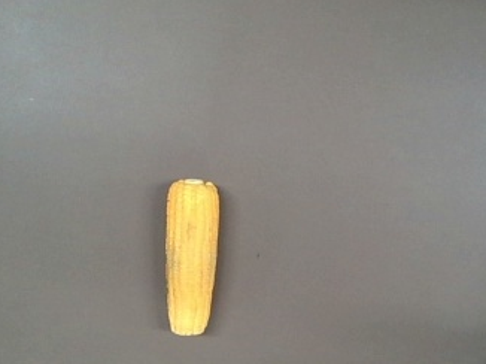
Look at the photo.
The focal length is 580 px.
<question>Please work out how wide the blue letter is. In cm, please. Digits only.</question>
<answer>not visible</answer>
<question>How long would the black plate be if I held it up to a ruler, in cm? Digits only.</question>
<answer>black plate not found</answer>
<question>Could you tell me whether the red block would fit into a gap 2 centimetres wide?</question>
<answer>no red block in this image</answer>
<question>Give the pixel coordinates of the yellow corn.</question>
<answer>(193, 257)</answer>
